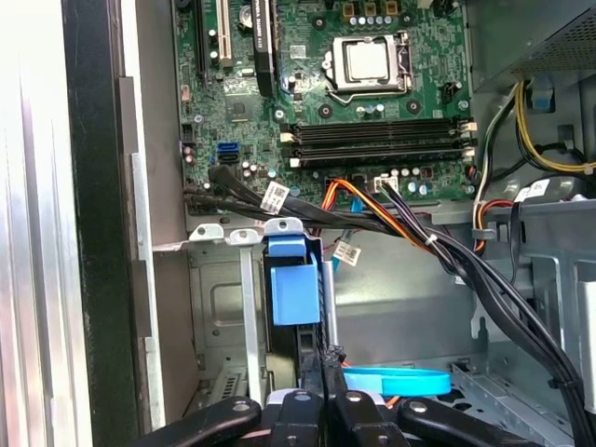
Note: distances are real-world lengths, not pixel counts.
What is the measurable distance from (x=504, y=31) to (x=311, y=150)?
0.17 metres

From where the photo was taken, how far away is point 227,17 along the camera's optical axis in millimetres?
297

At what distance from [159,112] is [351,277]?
201 mm

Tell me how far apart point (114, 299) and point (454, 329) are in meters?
0.29

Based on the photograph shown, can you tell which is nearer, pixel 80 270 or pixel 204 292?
pixel 80 270

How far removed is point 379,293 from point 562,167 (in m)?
0.17

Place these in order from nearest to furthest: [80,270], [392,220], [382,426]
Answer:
[382,426], [80,270], [392,220]

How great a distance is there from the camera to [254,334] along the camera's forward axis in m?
0.17

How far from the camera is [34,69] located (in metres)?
0.31

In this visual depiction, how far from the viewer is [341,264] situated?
324mm

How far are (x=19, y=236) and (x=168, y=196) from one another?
0.17 m

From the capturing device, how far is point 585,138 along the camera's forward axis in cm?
32.5

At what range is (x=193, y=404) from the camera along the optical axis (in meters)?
0.27

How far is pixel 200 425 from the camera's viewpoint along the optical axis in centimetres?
9.6

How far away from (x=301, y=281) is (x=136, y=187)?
3.17 inches

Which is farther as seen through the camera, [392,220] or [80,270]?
[392,220]

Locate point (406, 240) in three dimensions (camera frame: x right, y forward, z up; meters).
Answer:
(0.096, 0.327, -0.012)

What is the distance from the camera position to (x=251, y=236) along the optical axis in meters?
0.16

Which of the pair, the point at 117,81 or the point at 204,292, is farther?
the point at 204,292

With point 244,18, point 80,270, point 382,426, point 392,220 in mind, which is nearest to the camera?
point 382,426

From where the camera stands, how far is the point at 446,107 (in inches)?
12.27

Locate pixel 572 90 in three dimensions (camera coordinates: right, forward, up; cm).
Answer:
(24.6, 32.7, 12.3)

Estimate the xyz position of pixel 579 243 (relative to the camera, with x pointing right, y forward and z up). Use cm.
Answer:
(16.1, 20.9, -0.9)
